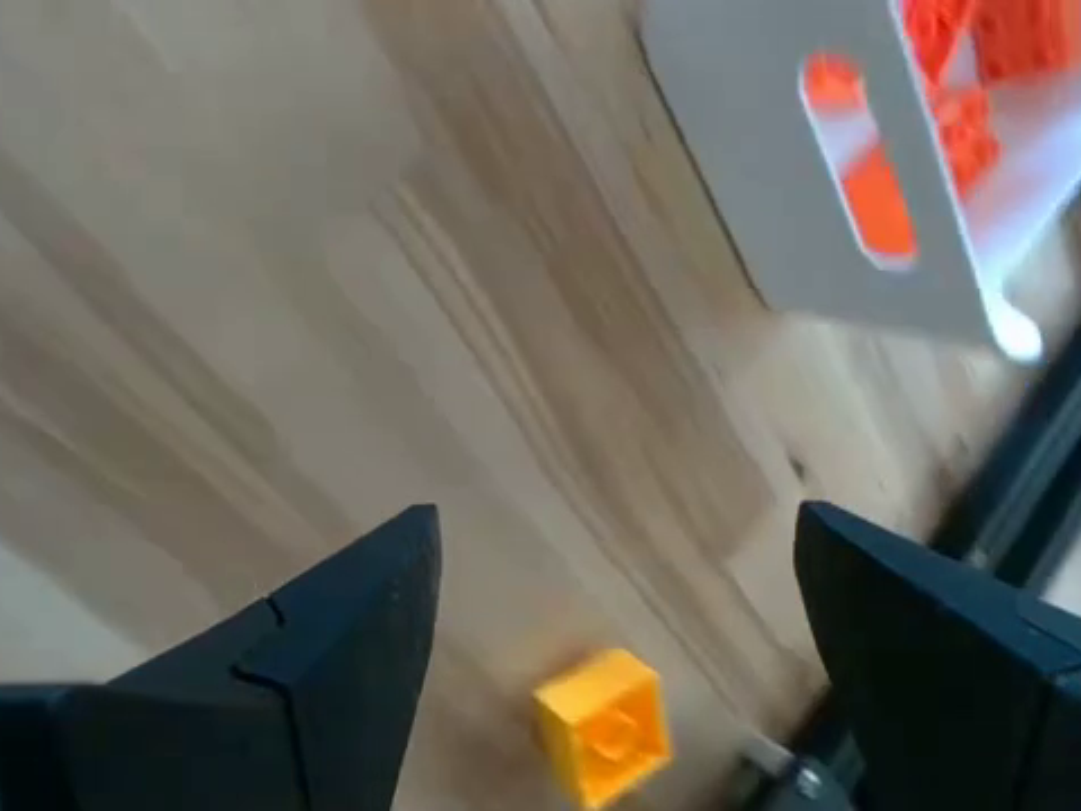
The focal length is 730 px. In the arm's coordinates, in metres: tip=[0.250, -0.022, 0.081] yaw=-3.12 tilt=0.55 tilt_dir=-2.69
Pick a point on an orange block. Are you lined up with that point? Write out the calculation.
Orange block: at (1030, 32)
Where the gripper would land: (410, 431)
Offset right in the picture ≈ 0.238 m
Offset up in the picture ≈ 0.137 m
Picture right, in the arm's axes = (cos(yaw), sin(yaw)) = (cos(-3.12), sin(-3.12)) = (-1.000, -0.022)
Picture up, in the arm's axes = (-sin(yaw), cos(yaw)) = (0.022, -1.000)
Move = offset right * picture right + offset up * picture up = 0.238 * (-1.000, -0.022) + 0.137 * (0.022, -1.000) = (-0.235, -0.142) m
Goal = tip + move = (0.250, -0.022) + (-0.235, -0.142) = (0.015, -0.164) m
Distance to move = sqrt((-0.235)^2 + (-0.142)^2) = 0.275 m
Lined up (within 0.02 m)? 0.275 >= 0.02, so no
